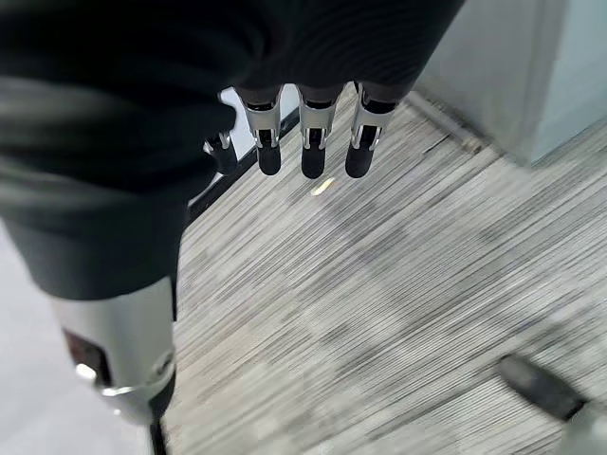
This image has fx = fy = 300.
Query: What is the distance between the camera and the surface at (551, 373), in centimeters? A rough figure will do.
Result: 44 cm
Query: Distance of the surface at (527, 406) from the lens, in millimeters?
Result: 448 mm
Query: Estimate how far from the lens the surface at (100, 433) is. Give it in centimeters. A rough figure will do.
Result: 74 cm
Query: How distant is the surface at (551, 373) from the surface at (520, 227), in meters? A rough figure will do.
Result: 0.23 m
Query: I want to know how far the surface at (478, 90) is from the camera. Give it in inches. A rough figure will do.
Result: 19 in
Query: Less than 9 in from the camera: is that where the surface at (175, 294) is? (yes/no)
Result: yes
